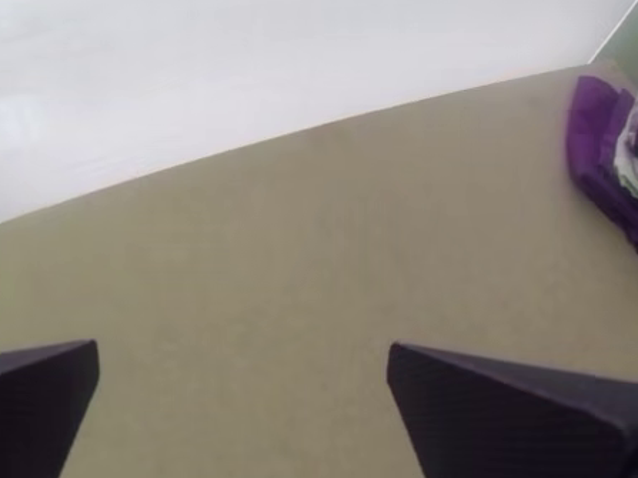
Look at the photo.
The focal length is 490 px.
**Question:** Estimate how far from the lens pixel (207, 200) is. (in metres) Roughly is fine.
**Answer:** Around 0.41 m.

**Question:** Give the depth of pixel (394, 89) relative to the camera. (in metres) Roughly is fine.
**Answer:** Roughly 0.70 m from the viewpoint.

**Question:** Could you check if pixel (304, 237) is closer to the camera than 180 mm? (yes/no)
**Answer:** no

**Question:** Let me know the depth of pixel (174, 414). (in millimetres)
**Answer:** Maybe 328 mm.

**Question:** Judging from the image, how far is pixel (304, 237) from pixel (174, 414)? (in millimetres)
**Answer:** ~180 mm

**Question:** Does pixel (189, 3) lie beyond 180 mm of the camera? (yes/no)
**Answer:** yes

